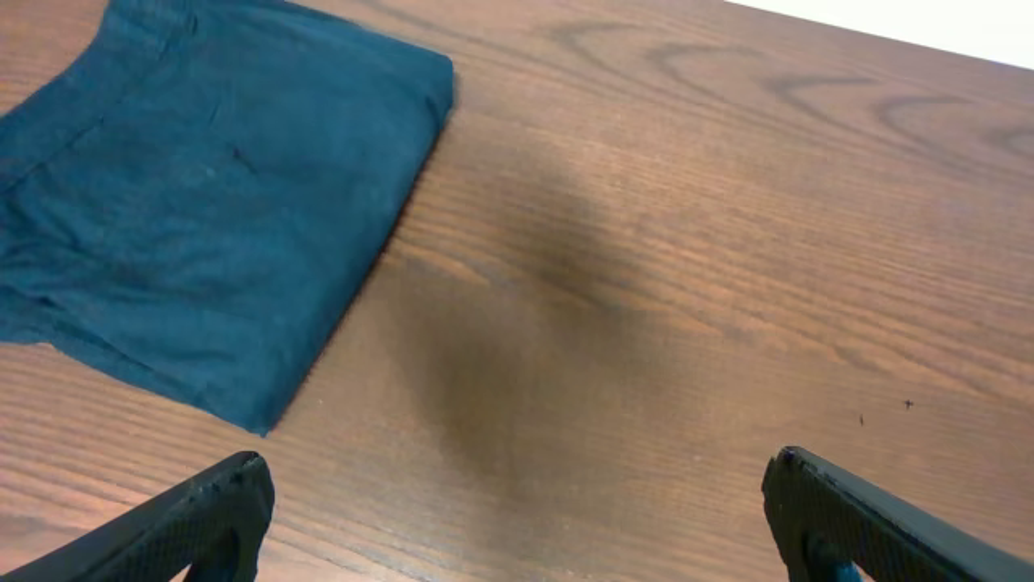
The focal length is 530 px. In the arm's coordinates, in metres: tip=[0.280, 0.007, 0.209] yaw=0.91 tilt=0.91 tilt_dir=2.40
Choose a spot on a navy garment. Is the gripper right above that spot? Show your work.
Navy garment: pixel (214, 154)
Going straight down, the gripper lands at: (473, 522)
Offset right in the picture ≈ -0.175 m
Offset up in the picture ≈ 0.207 m
Picture right, in the arm's axes = (cos(yaw), sin(yaw)) = (cos(0.91), sin(0.91)) = (0.614, 0.790)
Picture up, in the arm's axes = (-sin(yaw), cos(yaw)) = (-0.790, 0.614)
Move = offset right · picture right + offset up · picture up = -0.175 · (0.614, 0.790) + 0.207 · (-0.790, 0.614) = (-0.271, -0.011) m
New position = tip + move = (0.280, 0.007) + (-0.271, -0.011) = (0.009, -0.004) m
Distance to move = √((-0.271)² + (-0.011)²) = 0.271 m
Lined up (within 0.02 m)? 0.271 ≥ 0.02, so no
